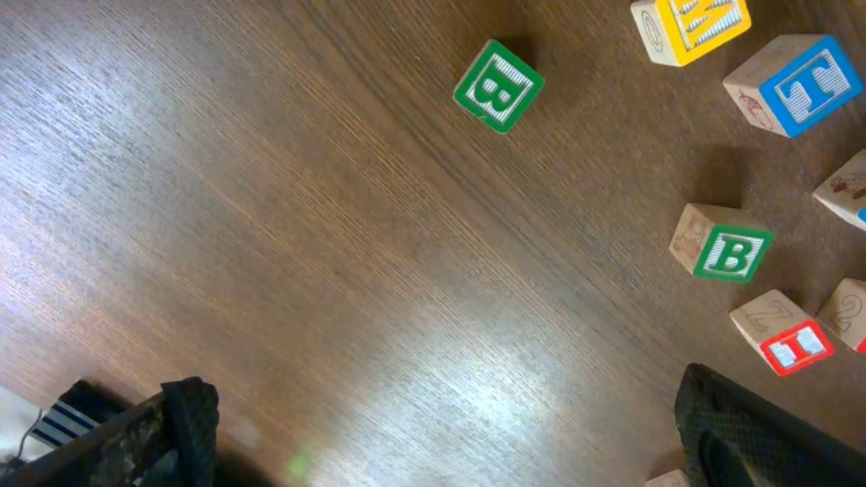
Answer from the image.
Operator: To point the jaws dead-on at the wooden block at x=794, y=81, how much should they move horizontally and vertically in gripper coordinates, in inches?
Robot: 6.0 right and 2.1 up
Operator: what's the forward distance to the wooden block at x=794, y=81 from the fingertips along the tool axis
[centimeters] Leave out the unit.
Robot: 12.2
